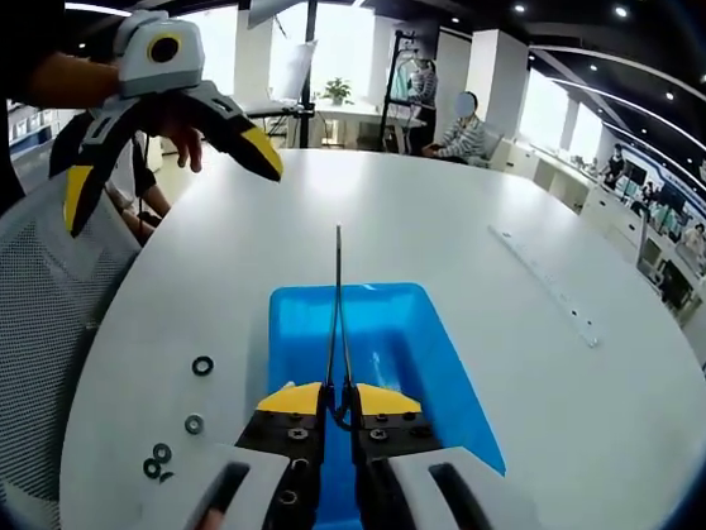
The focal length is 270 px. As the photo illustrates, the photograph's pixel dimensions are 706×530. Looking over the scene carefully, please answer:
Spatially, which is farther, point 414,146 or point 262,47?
point 262,47

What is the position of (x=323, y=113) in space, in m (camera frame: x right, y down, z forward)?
(-0.241, -1.298, 2.017)

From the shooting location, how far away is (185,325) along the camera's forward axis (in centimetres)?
21.0

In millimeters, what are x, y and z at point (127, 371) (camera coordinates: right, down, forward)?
(-194, 93, 156)

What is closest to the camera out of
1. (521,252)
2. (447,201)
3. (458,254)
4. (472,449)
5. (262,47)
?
(472,449)

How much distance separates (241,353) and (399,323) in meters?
0.138

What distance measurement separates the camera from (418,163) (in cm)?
75.0

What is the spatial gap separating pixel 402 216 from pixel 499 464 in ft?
1.266

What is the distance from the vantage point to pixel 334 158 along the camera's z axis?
2.227ft

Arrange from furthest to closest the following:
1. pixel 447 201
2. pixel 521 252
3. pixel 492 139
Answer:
pixel 492 139, pixel 447 201, pixel 521 252

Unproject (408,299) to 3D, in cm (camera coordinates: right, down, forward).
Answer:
(4.6, 2.8, 21.9)

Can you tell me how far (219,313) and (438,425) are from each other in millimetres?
214

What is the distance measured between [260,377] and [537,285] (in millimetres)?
379

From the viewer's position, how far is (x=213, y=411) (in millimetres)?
154

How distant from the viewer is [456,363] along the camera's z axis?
158 millimetres

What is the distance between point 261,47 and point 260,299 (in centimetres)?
465.6

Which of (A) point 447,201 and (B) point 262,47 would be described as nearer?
(A) point 447,201

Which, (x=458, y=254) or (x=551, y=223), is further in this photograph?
(x=551, y=223)

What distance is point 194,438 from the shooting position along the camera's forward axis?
0.133 metres

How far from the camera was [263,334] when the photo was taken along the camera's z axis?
0.220 m

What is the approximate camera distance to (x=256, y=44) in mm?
2971

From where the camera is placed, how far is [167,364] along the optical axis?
17.4cm

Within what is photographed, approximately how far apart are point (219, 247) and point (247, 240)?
0.038 m
